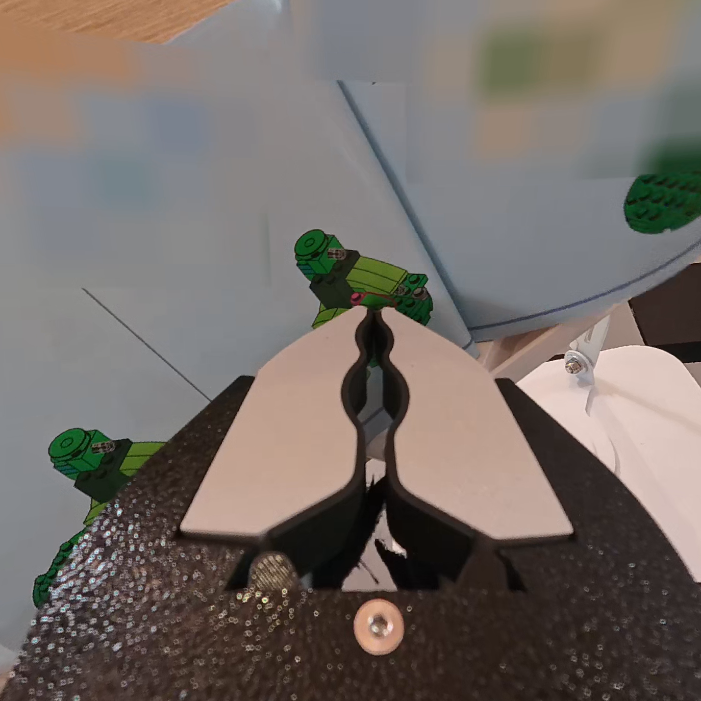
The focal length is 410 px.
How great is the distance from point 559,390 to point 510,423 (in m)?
0.263

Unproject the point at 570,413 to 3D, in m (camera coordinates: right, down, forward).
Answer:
(0.161, 0.045, 0.292)

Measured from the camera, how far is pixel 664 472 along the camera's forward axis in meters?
0.248

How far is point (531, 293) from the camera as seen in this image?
0.141 m

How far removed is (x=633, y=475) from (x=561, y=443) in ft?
0.765

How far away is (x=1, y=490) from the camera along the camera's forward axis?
0.120 metres

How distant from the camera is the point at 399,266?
13.2 centimetres

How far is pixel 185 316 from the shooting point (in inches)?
4.75

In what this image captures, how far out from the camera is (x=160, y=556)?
63mm

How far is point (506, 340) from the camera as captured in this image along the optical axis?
153 mm

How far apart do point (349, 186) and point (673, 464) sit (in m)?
0.269

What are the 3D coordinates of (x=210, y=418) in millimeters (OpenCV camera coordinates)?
(-28, 13, 86)

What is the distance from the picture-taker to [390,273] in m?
0.131

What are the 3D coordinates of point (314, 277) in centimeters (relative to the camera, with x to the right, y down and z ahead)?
(-1.1, -2.3, 12.6)

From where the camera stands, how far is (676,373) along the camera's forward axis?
28.6 centimetres

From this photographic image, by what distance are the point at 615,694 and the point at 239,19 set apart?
0.145 metres
